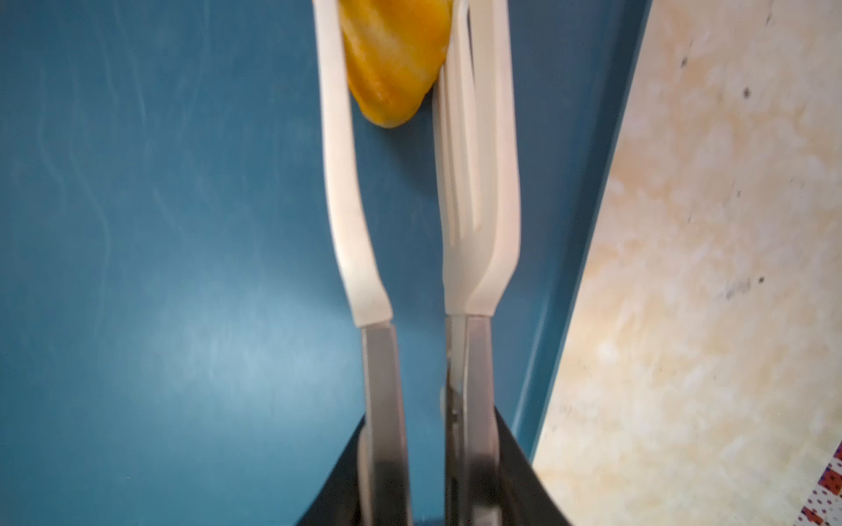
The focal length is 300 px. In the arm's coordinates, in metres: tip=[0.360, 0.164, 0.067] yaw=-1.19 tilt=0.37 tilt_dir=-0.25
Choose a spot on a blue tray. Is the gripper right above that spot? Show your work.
Blue tray: pixel (182, 369)
Spot straight below the gripper: (399, 349)
Offset right in the image ≈ -0.091 m
Offset up in the image ≈ 0.002 m
Image right, in the arm's axes = (cos(yaw), sin(yaw)) = (cos(-1.19), sin(-1.19)) = (0.372, -0.928)
Image up, in the arm's axes = (-sin(yaw), cos(yaw)) = (0.928, 0.372)
Move = offset right × image right + offset up × image up = -0.091 × (0.372, -0.928) + 0.002 × (0.928, 0.372) = (-0.032, 0.085) m
Goal = tip + move = (0.360, 0.164) + (-0.032, 0.085) = (0.328, 0.249) m
Length of the move = √((-0.032)² + 0.085²) = 0.091 m
Lined up (within 0.02 m)? 0.091 ≥ 0.02, so no
